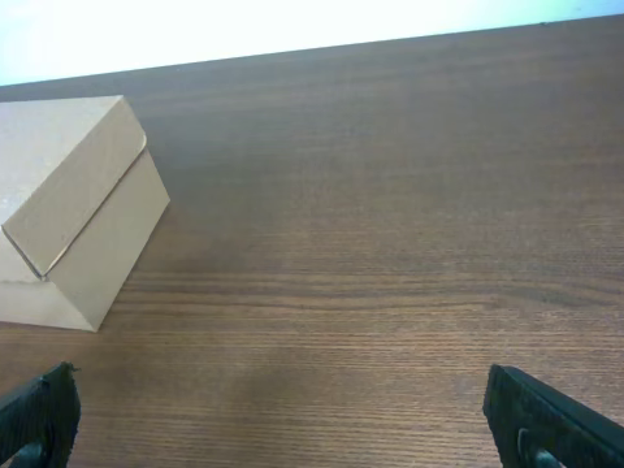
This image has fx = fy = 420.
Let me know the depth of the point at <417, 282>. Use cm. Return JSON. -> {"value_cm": 27.5}
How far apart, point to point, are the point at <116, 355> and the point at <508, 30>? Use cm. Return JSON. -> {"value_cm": 56.4}
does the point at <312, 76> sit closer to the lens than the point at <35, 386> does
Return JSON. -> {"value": false}
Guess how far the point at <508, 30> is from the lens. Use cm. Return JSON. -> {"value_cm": 53.4}
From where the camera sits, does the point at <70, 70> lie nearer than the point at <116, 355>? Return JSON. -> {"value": false}
